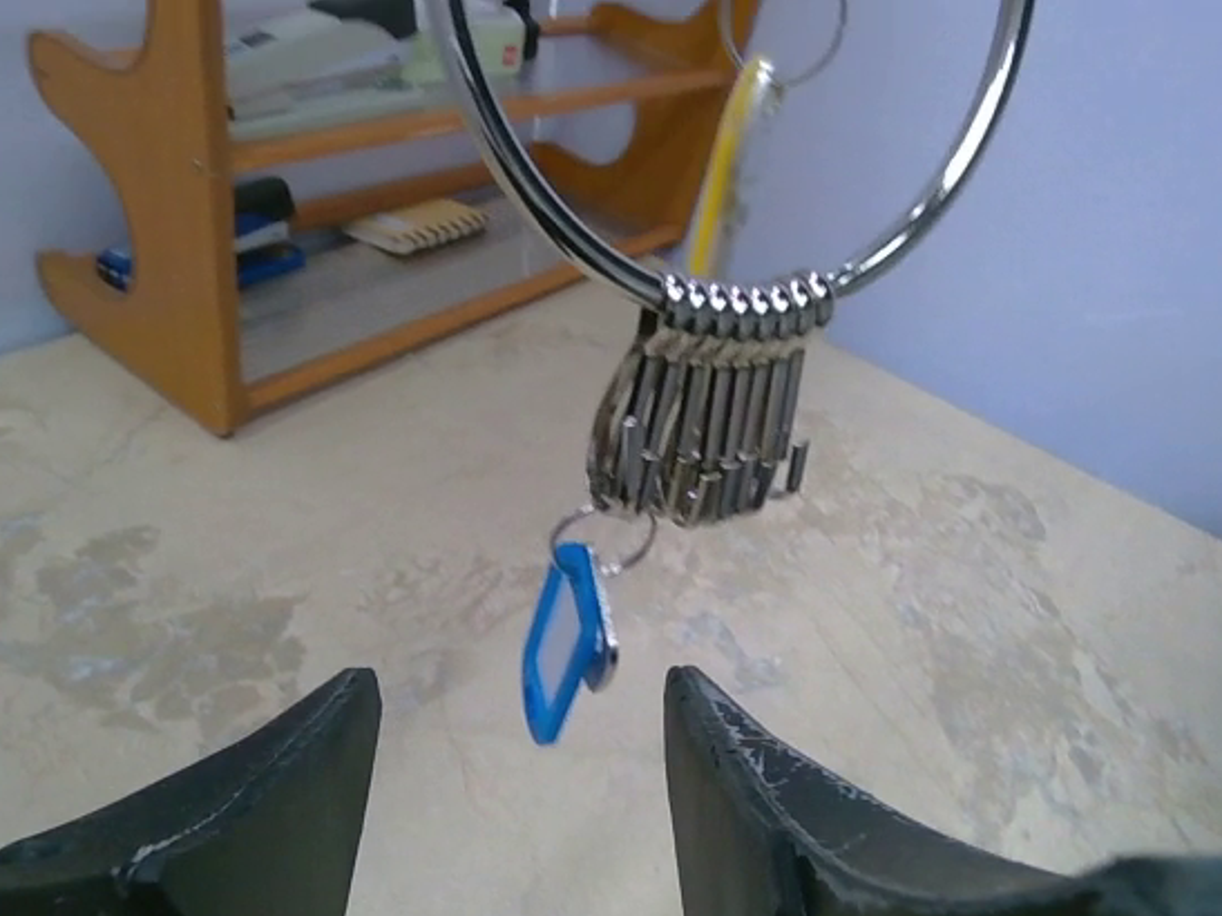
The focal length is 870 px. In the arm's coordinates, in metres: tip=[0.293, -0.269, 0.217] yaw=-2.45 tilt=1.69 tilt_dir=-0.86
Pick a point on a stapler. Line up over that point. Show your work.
Stapler: at (345, 59)
Going straight down, the gripper lands: below the image
Gap right in the image: about -0.108 m
Gap up in the image: about 0.418 m
Image right, in the arm's axes = (cos(yaw), sin(yaw)) = (cos(-2.45), sin(-2.45)) = (-0.770, -0.638)
Image up, in the arm's axes = (-sin(yaw), cos(yaw)) = (0.638, -0.770)
Move = gap right * image right + gap up * image up = -0.108 * (-0.770, -0.638) + 0.418 * (0.638, -0.770) = (0.350, -0.253) m
Target = tip + move = (0.293, -0.269) + (0.350, -0.253) = (0.643, -0.522) m
Distance to move = sqrt(0.350^2 + (-0.253)^2) = 0.432 m
Lined up before the move (within 0.02 m)? 0.432 >= 0.02, so no
